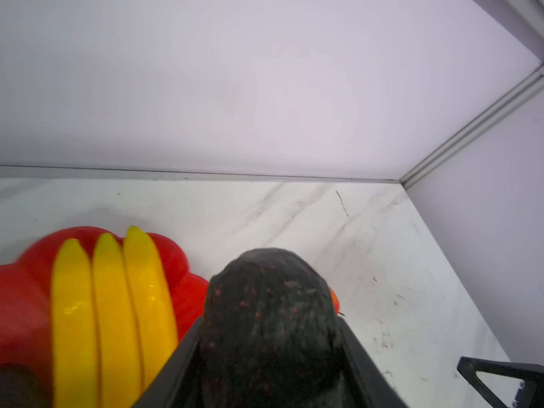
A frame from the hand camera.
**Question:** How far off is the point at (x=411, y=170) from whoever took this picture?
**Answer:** 72 cm.

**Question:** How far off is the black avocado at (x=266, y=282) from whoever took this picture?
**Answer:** 7 cm.

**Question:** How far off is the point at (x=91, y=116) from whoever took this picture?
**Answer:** 30 cm.

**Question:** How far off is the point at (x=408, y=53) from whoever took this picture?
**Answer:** 36 cm.

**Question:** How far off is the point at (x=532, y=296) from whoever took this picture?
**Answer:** 51 cm.

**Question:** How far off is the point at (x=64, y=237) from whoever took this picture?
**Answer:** 24 cm.

